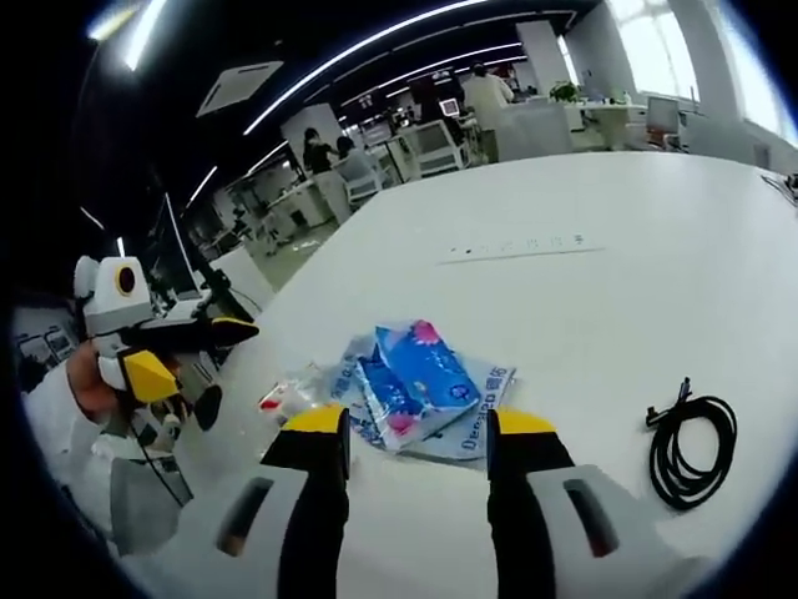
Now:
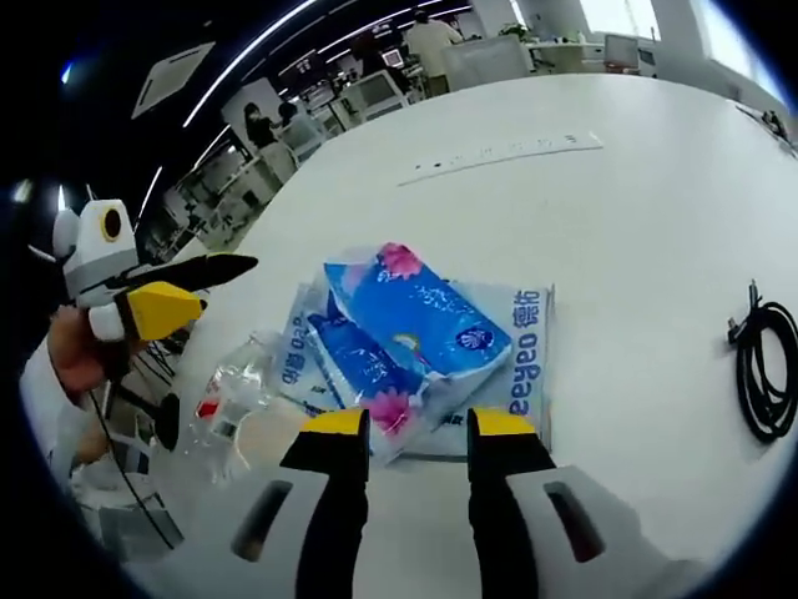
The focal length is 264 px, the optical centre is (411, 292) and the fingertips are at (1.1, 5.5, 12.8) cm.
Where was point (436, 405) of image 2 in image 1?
[428, 424]
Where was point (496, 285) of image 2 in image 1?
[482, 361]
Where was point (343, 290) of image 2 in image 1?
[385, 345]
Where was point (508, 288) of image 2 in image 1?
[489, 364]
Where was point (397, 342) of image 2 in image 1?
[414, 385]
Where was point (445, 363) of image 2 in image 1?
[439, 401]
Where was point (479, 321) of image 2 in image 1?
[465, 381]
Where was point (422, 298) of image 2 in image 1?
[434, 361]
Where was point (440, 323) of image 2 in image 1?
[442, 378]
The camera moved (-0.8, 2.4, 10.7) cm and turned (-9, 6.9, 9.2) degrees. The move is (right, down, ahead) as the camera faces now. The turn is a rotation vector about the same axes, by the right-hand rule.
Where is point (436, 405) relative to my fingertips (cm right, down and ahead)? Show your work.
Same point in image 1: (428, 424)
Lens distortion: too large to triangulate
Depth by eye ~ 12.0 cm
Right of the camera ~ 1.2 cm
Down from the camera ~ 5.5 cm
From the fingertips = (right, down, depth) - fingertips = (1.2, 5.5, 12.0) - (1.1, 5.5, 12.8) = (0.1, 0.0, -0.8) cm
Between the fingers? yes
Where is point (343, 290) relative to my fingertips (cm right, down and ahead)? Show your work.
Same point in image 1: (385, 345)
Lens distortion: too large to triangulate
Depth by eye ~ 18.6 cm
Right of the camera = (x - centre x) * depth / focal length = (343 - 411) * 18.6 / 264 = -4.8 cm
Down from the camera = (y - centre y) * depth / focal length = (290 - 292) * 18.6 / 264 = -0.1 cm
From the fingertips = (right, down, depth) - fingertips = (-4.8, -0.1, 18.6) - (1.1, 5.5, 12.8) = (-5.9, -5.6, 5.8) cm
Between the fingers? no
